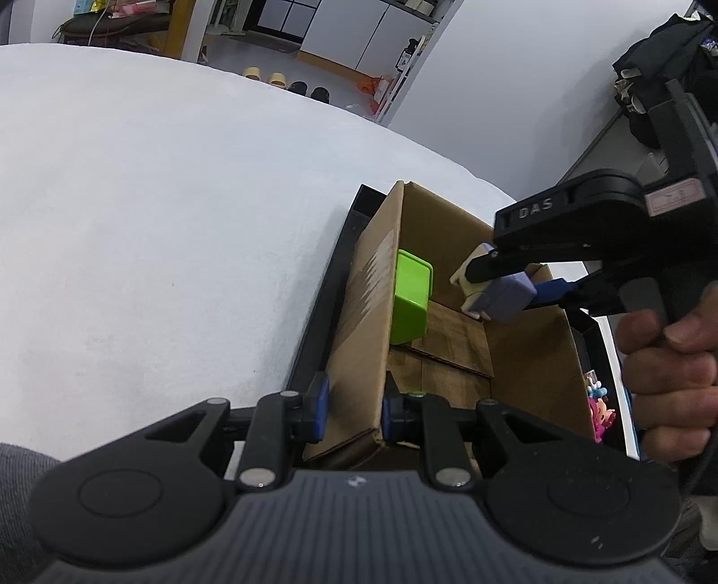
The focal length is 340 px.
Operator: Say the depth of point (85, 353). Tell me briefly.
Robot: Approximately 15.5 cm.
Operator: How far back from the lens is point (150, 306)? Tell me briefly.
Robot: Roughly 19.4 cm from the viewpoint.
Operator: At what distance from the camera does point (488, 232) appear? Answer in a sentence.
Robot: The camera is 24.1 cm from point (488, 232).
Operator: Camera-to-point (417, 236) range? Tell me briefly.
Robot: About 25.4 cm from the camera.
